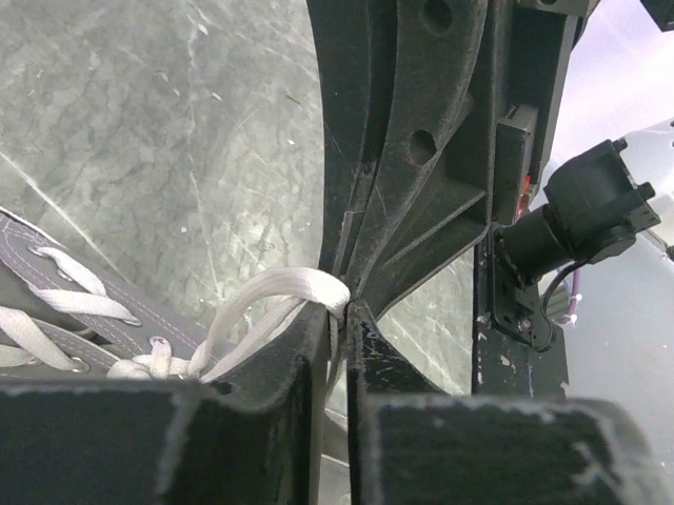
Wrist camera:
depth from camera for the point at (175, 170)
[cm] 30.6 cm
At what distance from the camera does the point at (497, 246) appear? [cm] 45.7 cm
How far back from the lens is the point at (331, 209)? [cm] 14.6 cm
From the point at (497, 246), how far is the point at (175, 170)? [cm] 31.4 cm
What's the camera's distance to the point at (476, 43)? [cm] 10.5 cm
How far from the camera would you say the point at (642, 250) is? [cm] 73.6 cm
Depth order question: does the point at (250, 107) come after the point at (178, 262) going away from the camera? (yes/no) yes
